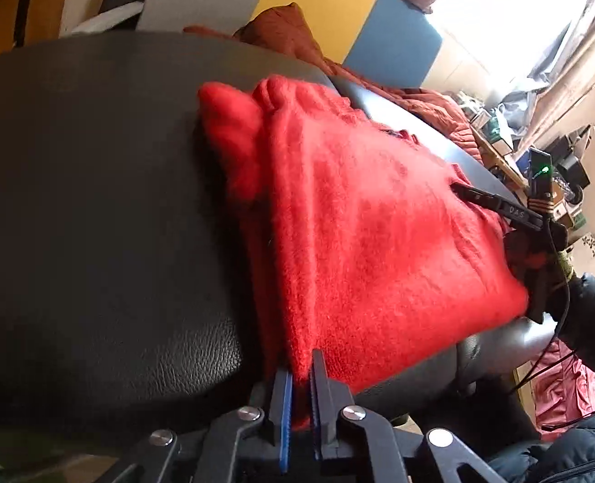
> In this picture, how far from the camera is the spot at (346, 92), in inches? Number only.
17.8
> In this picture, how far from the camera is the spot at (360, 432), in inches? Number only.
2.5
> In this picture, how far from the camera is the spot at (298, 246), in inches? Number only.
5.2
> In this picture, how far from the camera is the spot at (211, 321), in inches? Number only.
4.9
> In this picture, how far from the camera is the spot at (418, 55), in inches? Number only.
36.4
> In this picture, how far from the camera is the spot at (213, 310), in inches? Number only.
5.1
